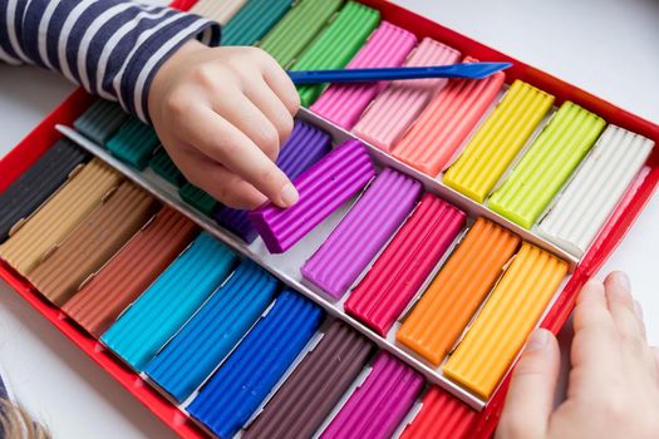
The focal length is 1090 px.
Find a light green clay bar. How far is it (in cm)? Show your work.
Position in the image: (547, 164)
Opposite edges: (506, 217), (589, 112)
Apparent size = sqrt((589 - 506)**2 + (217 - 112)**2) = 134 px
Real size ~ 5.5 cm
Distance from the camera = focal length * real size / apparent size = 1090 * 5.5 / 134 = 44.7 cm
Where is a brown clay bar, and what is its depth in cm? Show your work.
Position in the image: (131, 271)
Opposite edges: (78, 322), (185, 217)
Apparent size = sqrt((185 - 78)**2 + (322 - 217)**2) = 150 px
Real size ~ 6.4 cm
Distance from the camera = focal length * real size / apparent size = 1090 * 6.4 / 150 = 46.5 cm
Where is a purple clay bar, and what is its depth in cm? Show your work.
Position in the image: (315, 196)
Opposite edges: (264, 241), (367, 152)
Apparent size = sqrt((367 - 264)**2 + (241 - 152)**2) = 136 px
Real size ~ 5.6 cm
Distance from the camera = focal length * real size / apparent size = 1090 * 5.6 / 136 = 44.9 cm
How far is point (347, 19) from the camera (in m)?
0.499
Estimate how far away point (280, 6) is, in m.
0.512
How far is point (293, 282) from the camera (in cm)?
44.2
